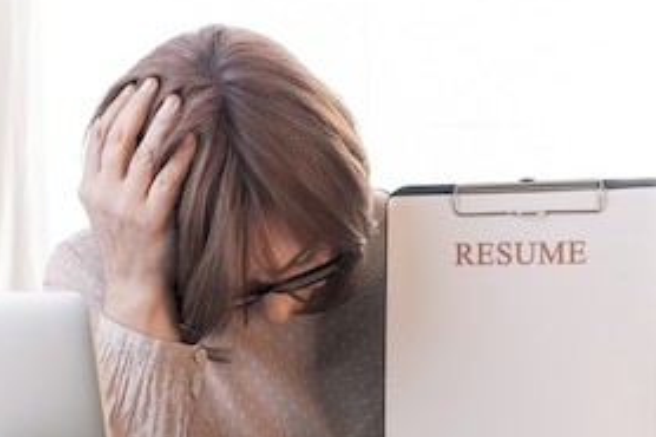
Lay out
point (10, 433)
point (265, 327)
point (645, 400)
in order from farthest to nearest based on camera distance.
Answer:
point (265, 327) → point (645, 400) → point (10, 433)

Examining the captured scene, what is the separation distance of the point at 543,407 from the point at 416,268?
0.15 meters

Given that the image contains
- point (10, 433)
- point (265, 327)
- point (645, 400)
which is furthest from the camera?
point (265, 327)

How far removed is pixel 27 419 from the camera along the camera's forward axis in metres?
0.82

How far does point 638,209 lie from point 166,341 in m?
0.42

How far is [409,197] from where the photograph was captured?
4.17ft

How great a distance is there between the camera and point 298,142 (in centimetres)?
135

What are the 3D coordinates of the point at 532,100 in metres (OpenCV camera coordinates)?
(0.26, -0.15, 2.06)

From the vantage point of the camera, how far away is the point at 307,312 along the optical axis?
156cm

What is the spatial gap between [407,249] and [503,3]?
34.3 inches

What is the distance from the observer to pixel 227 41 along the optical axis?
1.43m

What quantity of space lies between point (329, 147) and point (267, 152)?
0.06 meters

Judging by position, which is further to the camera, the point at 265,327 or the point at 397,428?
the point at 265,327

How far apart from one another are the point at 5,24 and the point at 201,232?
2.82ft

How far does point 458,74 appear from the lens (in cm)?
208

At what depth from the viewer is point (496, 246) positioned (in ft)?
4.08

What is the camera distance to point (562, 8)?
2.06 metres

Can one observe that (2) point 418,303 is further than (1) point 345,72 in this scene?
No

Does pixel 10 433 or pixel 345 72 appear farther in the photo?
pixel 345 72

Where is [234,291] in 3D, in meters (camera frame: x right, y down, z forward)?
(-0.08, 0.06, 1.36)

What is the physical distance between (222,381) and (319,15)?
68 cm

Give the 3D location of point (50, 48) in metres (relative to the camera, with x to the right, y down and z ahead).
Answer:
(-0.36, -0.22, 2.14)

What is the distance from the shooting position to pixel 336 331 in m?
1.60
